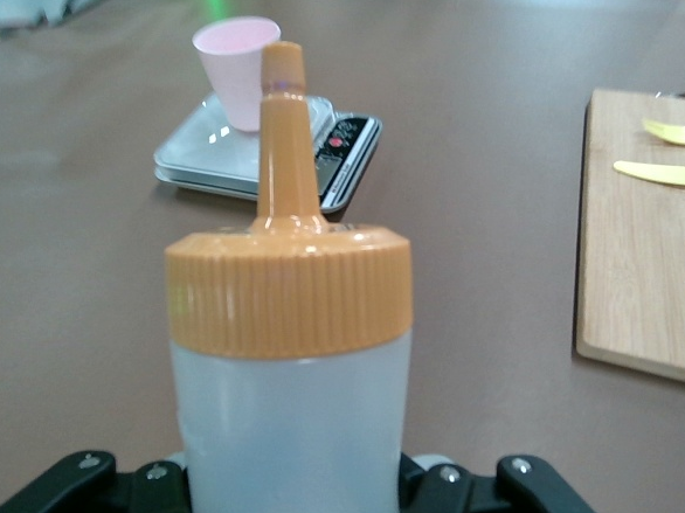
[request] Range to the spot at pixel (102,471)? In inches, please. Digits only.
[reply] 3.9
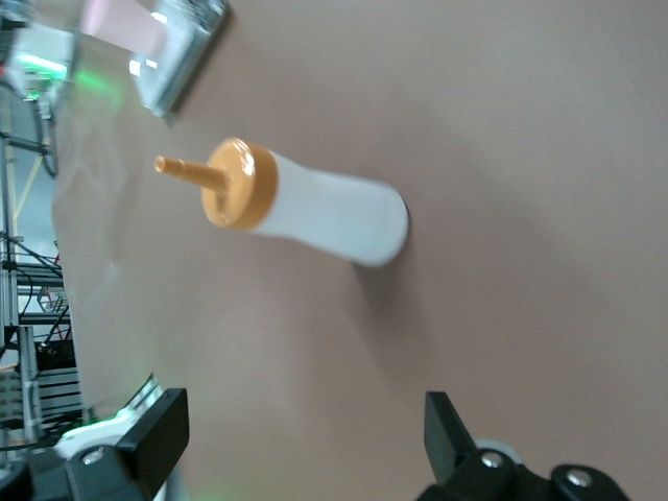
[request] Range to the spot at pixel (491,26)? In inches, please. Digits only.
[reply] 12.2
